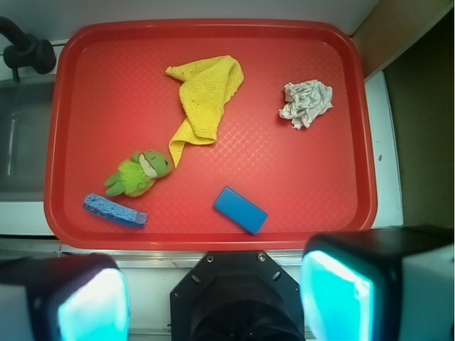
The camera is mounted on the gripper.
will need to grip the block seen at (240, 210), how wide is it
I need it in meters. 0.03 meters
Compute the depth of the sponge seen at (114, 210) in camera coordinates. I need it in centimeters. 27 centimeters
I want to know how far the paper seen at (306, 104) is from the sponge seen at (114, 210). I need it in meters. 0.27 meters
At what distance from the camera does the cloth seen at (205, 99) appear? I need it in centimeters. 29 centimeters
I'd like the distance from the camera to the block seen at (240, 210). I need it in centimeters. 28 centimeters
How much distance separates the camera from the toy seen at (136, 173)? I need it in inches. 11 inches
